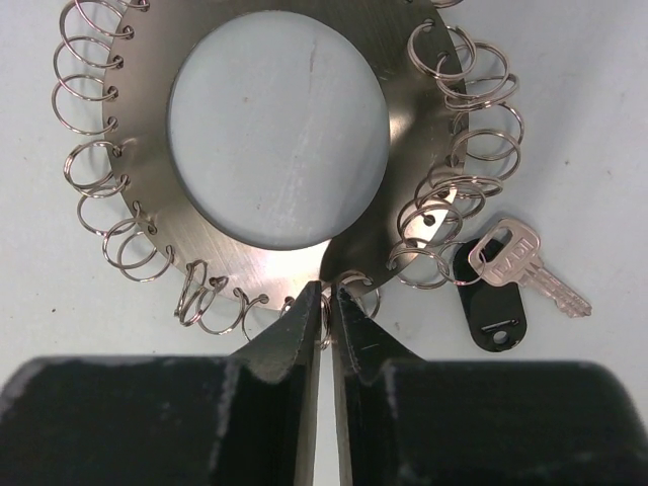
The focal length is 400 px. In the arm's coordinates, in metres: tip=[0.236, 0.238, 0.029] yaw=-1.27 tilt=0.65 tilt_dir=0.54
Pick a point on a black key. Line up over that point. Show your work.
Black key: at (493, 309)
Where the gripper would land: (330, 279)
Gap right in the picture: about 0.063 m
Gap up in the picture: about -0.009 m
Picture right, in the arm's axes = (cos(yaw), sin(yaw)) = (cos(-1.27), sin(-1.27)) = (0.296, -0.955)
Picture up, in the arm's axes = (-sin(yaw), cos(yaw)) = (0.955, 0.296)
Move = gap right * picture right + gap up * picture up = 0.063 * (0.296, -0.955) + (-0.009) * (0.955, 0.296) = (0.010, -0.063) m
New position = tip + move = (0.236, 0.238) + (0.010, -0.063) = (0.246, 0.175) m
Length of the move = sqrt(0.010^2 + (-0.063)^2) = 0.064 m
Lined up already (within 0.02 m)? 0.064 >= 0.02, so no
